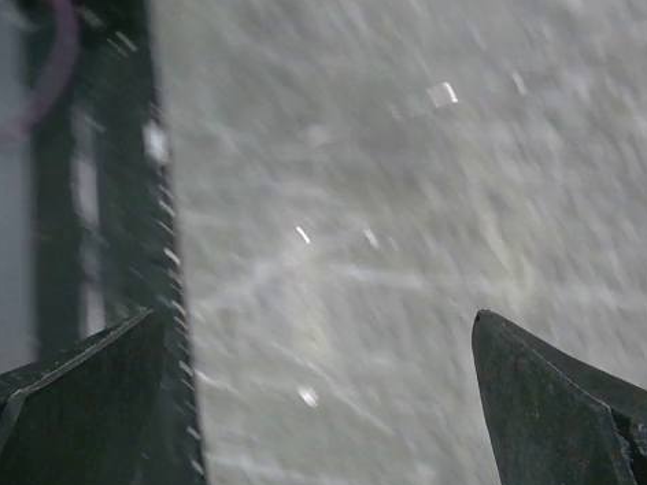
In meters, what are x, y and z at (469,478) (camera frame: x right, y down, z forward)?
(0.080, 0.129, 0.287)

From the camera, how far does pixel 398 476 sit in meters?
0.297

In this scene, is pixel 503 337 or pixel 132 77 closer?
pixel 503 337

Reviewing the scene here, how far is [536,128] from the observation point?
1.123 feet

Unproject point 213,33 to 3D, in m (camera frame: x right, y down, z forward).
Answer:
(-0.089, -0.168, 0.440)

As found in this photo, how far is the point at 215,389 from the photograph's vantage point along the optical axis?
13.46 inches

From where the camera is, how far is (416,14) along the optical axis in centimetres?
39.4

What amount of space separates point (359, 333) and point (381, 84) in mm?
177

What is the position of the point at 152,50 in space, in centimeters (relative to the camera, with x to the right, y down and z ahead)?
(-14.0, -15.8, 45.0)

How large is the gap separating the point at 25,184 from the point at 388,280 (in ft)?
1.001

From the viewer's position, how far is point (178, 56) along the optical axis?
441 mm

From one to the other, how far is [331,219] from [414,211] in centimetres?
5.5

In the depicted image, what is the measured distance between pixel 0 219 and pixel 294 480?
0.310 metres

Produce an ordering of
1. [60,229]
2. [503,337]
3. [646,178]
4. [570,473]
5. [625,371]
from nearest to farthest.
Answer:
1. [570,473]
2. [503,337]
3. [625,371]
4. [646,178]
5. [60,229]

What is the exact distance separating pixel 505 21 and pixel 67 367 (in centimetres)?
36.8

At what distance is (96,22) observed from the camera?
47.4cm

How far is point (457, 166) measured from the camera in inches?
13.69

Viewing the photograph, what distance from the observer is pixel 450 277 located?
32.6cm

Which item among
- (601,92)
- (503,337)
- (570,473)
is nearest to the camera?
(570,473)

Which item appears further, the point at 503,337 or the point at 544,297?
the point at 544,297

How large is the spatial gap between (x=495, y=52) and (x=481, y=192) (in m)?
0.104

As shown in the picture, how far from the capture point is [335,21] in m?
0.411

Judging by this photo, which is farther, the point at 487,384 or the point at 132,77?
the point at 132,77
